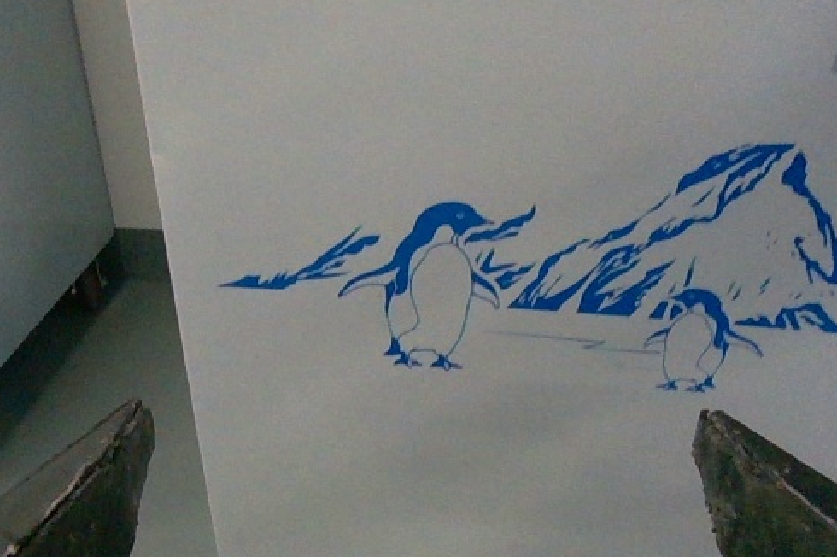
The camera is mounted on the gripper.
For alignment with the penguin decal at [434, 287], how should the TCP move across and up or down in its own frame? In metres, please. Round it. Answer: The gripper should go 0.04 meters right and 0.15 meters down.
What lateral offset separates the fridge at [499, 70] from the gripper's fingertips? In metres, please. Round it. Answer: I'd say 0.07 meters right.
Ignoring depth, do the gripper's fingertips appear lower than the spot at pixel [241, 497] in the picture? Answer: No.
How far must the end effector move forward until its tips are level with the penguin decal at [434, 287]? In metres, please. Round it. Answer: 0.30 meters from the fingertips.
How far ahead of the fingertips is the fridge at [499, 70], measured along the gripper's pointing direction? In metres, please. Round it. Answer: That'd be 0.30 meters.
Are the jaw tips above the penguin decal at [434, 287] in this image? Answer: No.
